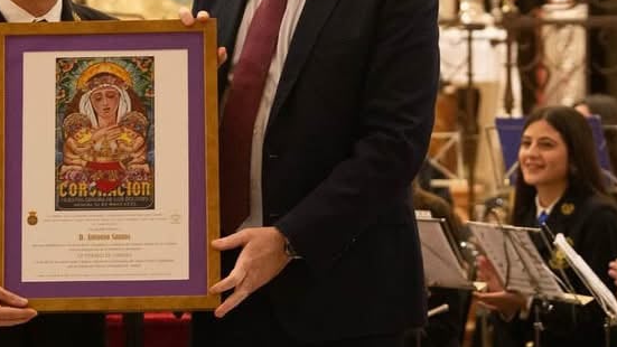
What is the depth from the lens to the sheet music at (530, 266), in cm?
575.4
